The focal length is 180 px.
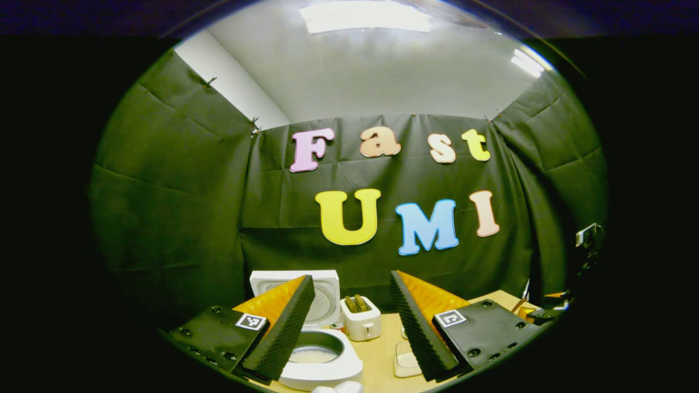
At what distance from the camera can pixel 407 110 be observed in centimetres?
250.0

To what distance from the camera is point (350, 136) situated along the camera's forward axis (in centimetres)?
112.2

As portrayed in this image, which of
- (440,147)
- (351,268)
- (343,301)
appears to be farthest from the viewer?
(440,147)

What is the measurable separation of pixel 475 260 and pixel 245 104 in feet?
9.337

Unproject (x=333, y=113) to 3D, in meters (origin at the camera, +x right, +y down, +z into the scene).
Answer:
(-0.262, -1.651, 2.711)

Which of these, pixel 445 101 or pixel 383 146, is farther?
pixel 445 101

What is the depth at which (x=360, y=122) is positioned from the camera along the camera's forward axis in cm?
115.4

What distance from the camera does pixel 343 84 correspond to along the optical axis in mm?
2043

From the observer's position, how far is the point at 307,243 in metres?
0.915

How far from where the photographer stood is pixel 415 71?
1644 mm

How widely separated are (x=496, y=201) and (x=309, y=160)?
1.274 meters

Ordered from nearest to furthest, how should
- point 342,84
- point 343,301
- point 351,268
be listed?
point 343,301 → point 351,268 → point 342,84

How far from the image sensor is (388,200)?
3.145ft

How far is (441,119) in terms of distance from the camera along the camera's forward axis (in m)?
1.075

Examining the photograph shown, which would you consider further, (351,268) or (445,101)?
(445,101)

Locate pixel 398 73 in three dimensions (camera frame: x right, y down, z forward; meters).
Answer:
(0.673, -1.919, 1.732)

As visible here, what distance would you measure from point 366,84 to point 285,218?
2340mm

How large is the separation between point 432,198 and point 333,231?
1.981 feet

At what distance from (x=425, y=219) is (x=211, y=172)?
1263 millimetres

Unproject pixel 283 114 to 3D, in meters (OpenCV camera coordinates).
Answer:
(-1.172, -1.692, 2.648)

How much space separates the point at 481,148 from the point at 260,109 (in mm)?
2654

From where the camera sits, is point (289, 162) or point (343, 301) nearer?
point (343, 301)

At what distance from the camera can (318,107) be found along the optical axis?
2.553 m
